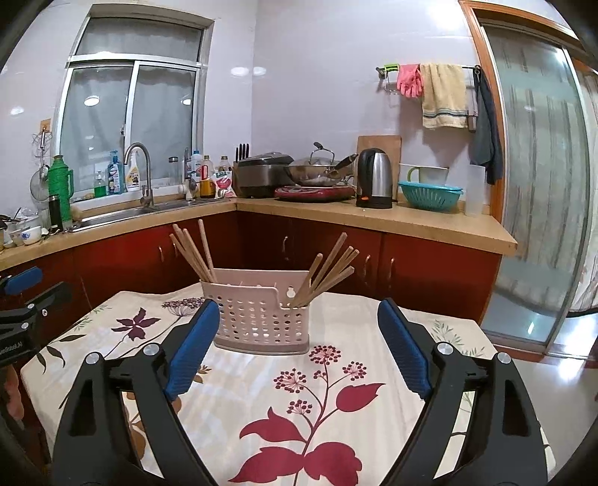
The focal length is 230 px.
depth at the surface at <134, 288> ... 0.740 metres.
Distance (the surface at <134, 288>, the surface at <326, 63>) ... 1.653 metres.
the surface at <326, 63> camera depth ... 1.177 metres.
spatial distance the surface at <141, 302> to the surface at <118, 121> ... 1.324 metres.
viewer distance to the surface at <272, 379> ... 0.332 metres.
